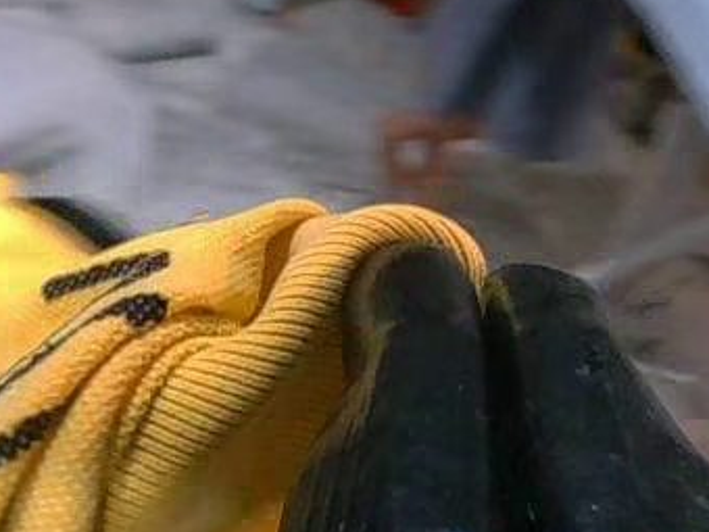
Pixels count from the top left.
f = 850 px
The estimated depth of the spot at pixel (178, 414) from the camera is 0.083 m.
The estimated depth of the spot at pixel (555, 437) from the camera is 0.062 m.
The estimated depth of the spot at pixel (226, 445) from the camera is 0.085 m.
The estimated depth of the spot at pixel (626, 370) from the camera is 0.071 m.
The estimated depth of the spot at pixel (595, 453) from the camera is 0.060 m.
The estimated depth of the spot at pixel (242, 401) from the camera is 0.084 m.
